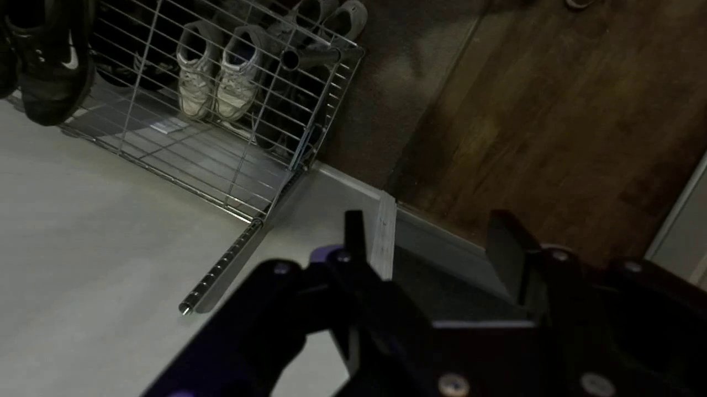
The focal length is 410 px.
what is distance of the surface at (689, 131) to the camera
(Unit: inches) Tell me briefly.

Measured from the camera, the surface at (689, 131) is 54.6 in away.

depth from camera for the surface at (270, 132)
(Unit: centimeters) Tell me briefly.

The distance from the camera to the surface at (270, 132) is 128.5 cm.

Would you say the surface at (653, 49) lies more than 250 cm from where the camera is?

No.

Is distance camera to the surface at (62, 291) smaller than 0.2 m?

No.

